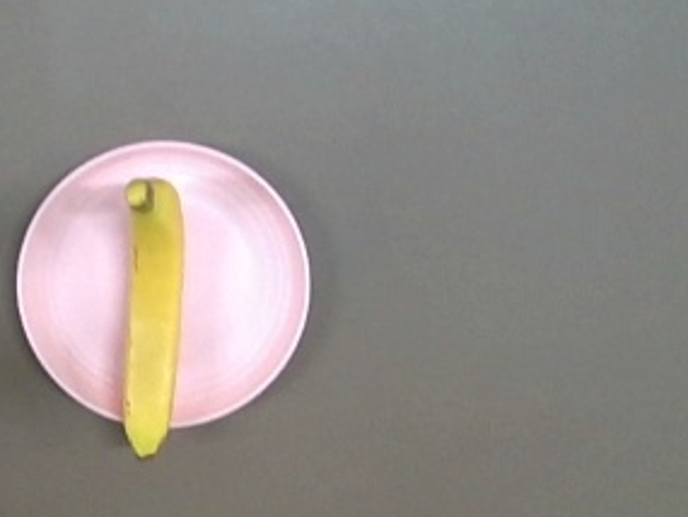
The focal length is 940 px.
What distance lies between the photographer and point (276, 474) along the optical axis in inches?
26.94

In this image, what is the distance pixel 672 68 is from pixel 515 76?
0.361 ft

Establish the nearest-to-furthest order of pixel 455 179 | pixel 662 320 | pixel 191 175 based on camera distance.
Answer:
pixel 191 175
pixel 455 179
pixel 662 320

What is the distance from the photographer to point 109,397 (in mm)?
635

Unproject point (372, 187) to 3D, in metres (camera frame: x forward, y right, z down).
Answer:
(0.654, 0.018, -0.049)

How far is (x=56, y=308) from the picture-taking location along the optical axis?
2.032 feet

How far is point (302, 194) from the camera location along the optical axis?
25.47 inches

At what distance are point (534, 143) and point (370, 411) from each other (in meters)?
0.222

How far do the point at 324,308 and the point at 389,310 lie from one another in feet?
0.153

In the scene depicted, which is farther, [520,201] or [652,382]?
[652,382]

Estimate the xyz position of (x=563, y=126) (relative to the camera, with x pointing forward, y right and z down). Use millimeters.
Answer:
(669, 149, -91)

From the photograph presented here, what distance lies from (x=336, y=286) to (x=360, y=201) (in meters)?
0.062

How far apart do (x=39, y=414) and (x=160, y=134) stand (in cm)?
21.7

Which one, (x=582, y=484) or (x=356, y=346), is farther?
(x=582, y=484)

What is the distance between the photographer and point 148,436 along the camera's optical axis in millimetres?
635

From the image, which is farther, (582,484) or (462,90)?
(582,484)

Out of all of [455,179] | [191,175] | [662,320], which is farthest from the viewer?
[662,320]

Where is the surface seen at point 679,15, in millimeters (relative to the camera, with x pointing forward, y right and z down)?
(668, 225, -166)

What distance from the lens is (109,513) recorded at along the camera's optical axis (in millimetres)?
668

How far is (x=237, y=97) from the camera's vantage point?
625 millimetres

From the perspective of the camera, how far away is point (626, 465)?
28.75 inches

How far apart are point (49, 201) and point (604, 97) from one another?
385 millimetres

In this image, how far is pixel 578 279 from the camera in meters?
0.694
